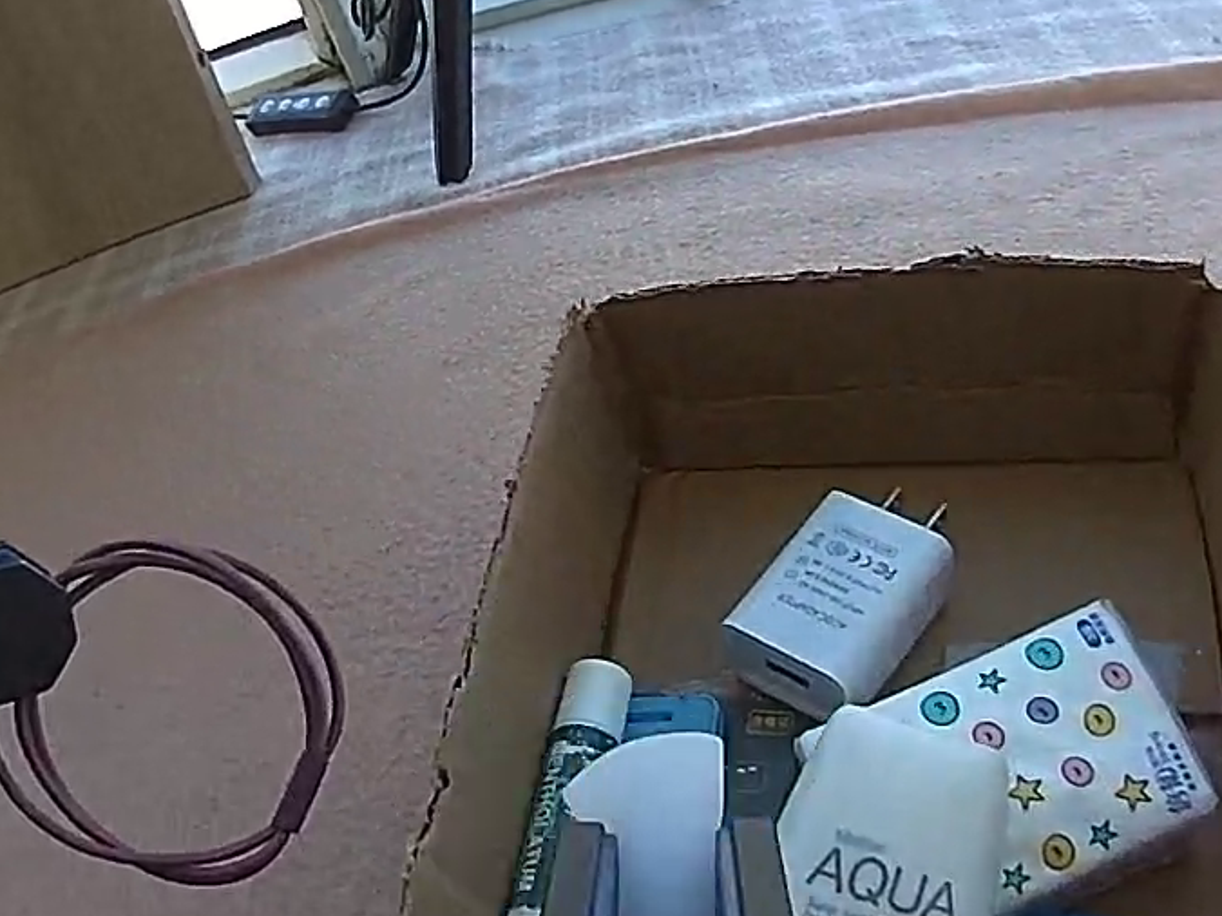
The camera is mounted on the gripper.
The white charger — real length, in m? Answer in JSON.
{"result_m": 0.052}
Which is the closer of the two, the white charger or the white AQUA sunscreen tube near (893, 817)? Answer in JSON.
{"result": "white AQUA sunscreen tube"}
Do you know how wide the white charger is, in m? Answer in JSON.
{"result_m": 0.037}
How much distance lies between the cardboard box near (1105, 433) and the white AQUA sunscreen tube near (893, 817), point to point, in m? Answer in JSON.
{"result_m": 0.140}
